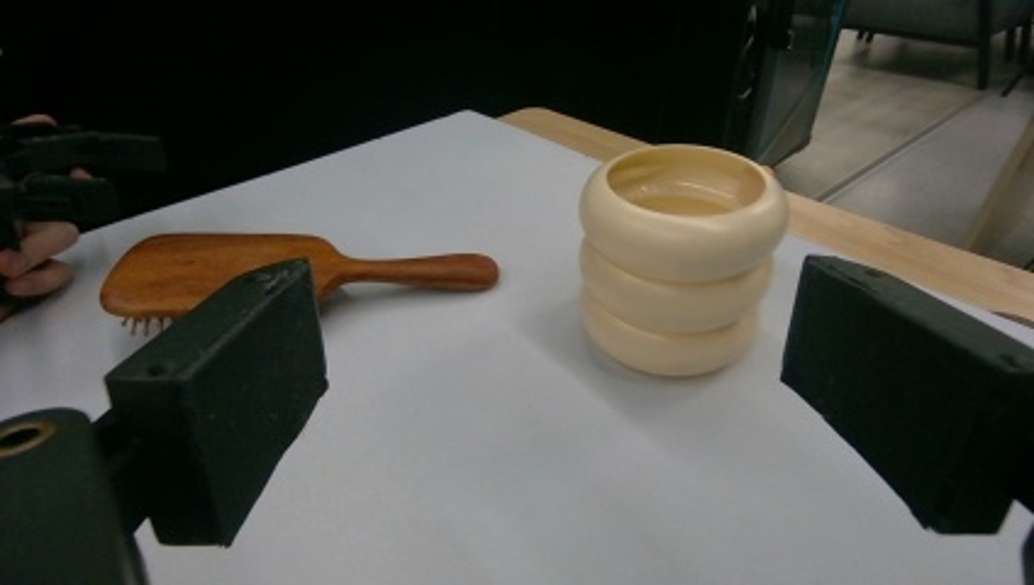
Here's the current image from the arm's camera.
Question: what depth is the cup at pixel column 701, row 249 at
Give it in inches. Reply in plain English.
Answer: Measured from the camera, the cup at pixel column 701, row 249 is 9.3 in away.

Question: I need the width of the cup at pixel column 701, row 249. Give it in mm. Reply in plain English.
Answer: To fit around the cup at pixel column 701, row 249, the fingers should spread 94 mm.

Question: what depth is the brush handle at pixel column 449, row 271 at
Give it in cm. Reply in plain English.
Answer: Relative to the camera, the brush handle at pixel column 449, row 271 sits at a depth of 35.6 cm.

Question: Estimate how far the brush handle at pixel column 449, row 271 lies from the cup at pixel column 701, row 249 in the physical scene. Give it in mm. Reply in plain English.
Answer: Between the cup at pixel column 701, row 249 and the brush handle at pixel column 449, row 271, the distance is 174 mm.

